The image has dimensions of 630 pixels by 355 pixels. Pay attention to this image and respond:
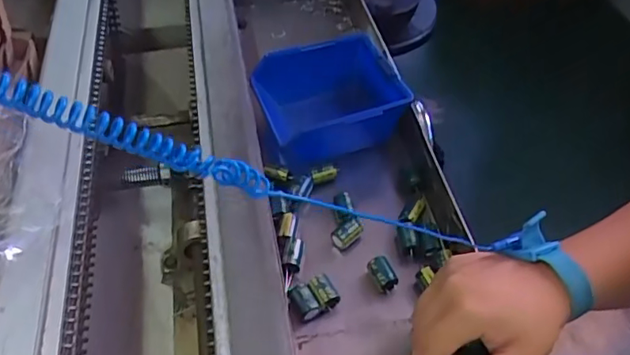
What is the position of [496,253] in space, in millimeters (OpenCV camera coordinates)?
(128, 54, 389)

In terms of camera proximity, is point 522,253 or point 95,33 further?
point 95,33

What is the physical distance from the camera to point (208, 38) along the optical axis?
0.584m

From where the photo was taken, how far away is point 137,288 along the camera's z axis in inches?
20.48

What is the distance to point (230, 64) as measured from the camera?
576mm

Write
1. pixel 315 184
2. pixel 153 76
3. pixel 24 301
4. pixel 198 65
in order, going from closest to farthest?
pixel 24 301 < pixel 315 184 < pixel 198 65 < pixel 153 76

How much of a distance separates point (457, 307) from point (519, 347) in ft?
0.145

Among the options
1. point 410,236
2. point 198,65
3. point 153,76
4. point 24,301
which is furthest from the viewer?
point 153,76

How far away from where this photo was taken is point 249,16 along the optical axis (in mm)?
731

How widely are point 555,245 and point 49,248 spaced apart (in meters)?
0.363

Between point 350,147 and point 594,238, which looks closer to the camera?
point 594,238

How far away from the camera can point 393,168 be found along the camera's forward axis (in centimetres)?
55.0

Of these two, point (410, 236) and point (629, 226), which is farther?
point (410, 236)

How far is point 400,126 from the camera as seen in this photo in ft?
1.746

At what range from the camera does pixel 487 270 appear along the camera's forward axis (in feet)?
1.241

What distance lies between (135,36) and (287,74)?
0.302 metres

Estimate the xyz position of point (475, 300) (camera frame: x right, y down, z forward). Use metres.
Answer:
(0.100, 0.077, 0.346)

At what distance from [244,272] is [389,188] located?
0.196 metres

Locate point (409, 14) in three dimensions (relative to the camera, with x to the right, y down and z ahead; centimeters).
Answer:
(17.4, -29.9, 101.5)

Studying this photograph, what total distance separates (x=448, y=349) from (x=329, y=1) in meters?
0.492

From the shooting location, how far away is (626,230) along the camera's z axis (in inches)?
15.92

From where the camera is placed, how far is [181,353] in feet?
1.568

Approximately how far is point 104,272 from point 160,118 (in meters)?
0.190
